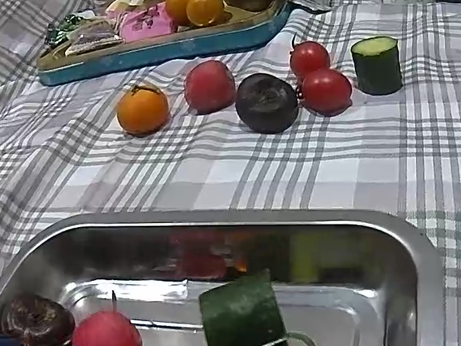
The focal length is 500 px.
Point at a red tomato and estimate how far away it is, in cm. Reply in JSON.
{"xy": [324, 90], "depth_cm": 35.4}
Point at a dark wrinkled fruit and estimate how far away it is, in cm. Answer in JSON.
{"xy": [268, 108], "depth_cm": 35.0}
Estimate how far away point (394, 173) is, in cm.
30.2
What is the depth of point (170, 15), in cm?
47.9
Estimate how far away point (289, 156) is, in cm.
33.5
